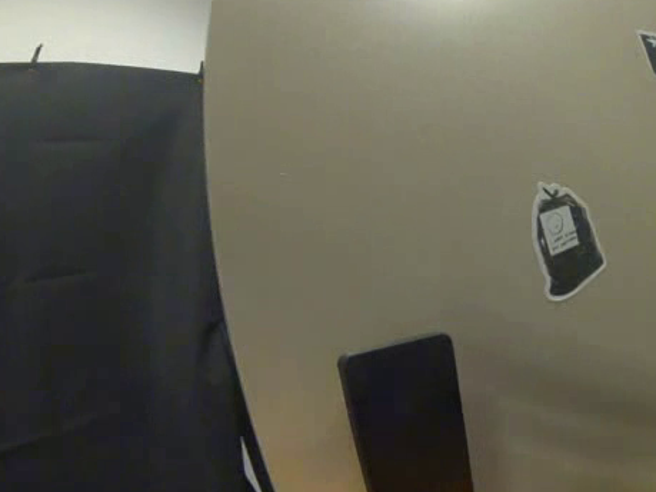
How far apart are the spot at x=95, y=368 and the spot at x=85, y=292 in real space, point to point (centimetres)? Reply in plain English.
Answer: Close to 18.5 cm.
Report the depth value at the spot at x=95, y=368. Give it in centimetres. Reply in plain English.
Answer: 89.7 cm or so.
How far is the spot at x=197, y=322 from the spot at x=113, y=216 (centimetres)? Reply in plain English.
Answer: It comes to 33.4 cm.
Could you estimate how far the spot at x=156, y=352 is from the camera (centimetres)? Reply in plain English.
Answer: 94.8 cm from the camera.
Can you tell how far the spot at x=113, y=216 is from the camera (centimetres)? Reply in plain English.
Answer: It's 95.8 cm away.
